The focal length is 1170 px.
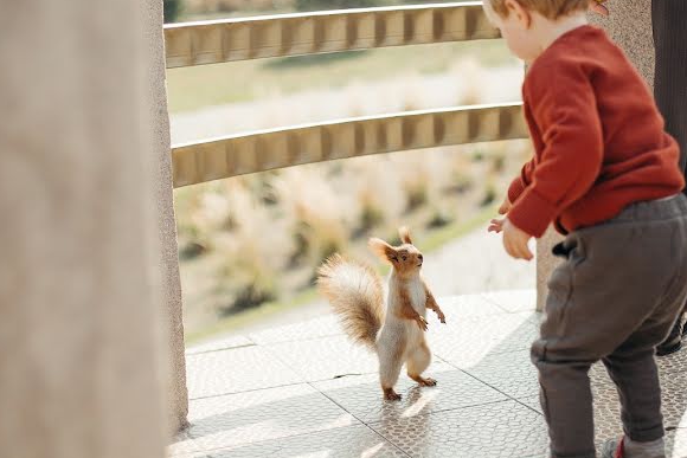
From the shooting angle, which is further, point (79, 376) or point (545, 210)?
point (545, 210)

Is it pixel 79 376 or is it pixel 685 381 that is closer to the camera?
pixel 79 376

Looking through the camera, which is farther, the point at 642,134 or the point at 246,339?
the point at 246,339

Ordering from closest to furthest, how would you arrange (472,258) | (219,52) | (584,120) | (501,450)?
(584,120) < (501,450) < (219,52) < (472,258)

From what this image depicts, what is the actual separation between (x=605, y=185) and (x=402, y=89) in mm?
10357

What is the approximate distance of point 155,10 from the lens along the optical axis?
10.00 feet

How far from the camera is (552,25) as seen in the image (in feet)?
8.27

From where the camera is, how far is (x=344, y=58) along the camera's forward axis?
57.9ft

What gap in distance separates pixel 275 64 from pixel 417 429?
47.5 ft

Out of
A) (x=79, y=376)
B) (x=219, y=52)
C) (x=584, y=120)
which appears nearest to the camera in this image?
(x=79, y=376)

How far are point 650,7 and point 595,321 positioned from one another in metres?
1.71

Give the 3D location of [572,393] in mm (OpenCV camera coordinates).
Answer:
(507, 364, 2557)

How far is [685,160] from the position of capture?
3.53 metres

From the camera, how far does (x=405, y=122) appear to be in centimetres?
412

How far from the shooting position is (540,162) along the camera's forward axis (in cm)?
242

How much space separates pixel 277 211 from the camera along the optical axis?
955 centimetres

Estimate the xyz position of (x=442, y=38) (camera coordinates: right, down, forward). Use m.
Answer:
(0.35, -0.68, 4.14)

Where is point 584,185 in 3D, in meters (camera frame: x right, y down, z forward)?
(0.50, -0.09, 2.38)

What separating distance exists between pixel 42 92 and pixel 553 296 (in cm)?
155

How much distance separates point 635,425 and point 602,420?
16.2 inches

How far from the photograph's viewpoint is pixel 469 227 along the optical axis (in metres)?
9.10

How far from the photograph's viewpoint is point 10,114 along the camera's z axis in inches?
48.7

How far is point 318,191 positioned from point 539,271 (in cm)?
523
